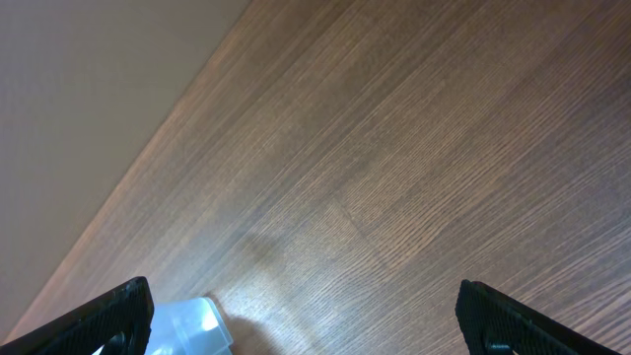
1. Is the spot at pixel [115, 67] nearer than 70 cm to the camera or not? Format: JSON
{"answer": true}
